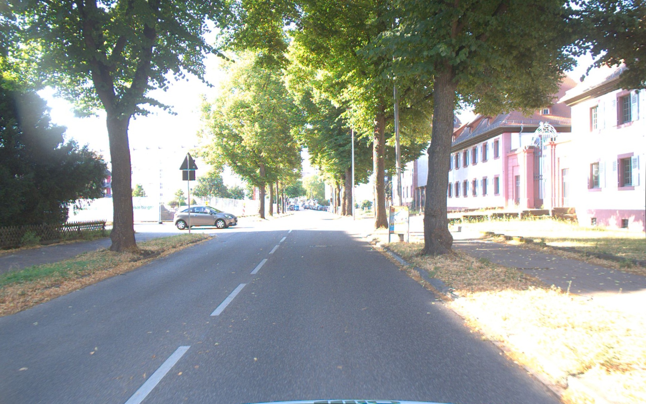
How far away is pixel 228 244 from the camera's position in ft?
66.4

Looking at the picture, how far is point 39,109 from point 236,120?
27.8 meters

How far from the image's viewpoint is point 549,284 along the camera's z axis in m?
9.12

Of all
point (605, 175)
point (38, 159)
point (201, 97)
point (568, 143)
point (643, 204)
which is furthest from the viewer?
point (201, 97)

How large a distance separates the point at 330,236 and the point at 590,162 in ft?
54.4

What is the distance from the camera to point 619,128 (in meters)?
27.5

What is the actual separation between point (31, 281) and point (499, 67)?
10680 millimetres

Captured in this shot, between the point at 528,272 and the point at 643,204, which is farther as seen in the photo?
the point at 643,204

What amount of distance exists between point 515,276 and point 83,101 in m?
15.4

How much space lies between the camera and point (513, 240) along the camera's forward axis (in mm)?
17340

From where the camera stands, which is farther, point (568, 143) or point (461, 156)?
point (461, 156)

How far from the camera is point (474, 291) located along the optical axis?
27.8 ft

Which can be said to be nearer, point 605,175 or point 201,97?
point 605,175

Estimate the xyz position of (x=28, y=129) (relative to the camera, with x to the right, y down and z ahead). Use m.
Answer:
(-11.32, -2.49, 20.52)

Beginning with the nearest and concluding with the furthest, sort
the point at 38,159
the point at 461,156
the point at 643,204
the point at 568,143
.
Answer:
1. the point at 38,159
2. the point at 643,204
3. the point at 568,143
4. the point at 461,156

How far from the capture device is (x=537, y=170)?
132 feet

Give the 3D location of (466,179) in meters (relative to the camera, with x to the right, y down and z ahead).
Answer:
(14.04, -1.84, 55.33)

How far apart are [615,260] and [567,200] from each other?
2472 cm

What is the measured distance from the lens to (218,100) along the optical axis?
162 feet

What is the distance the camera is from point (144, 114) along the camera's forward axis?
50.6 feet

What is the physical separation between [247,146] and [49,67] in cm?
3011

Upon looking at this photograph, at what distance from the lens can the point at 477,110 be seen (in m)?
19.7

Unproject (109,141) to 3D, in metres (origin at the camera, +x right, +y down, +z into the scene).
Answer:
(-6.13, -1.53, 15.22)
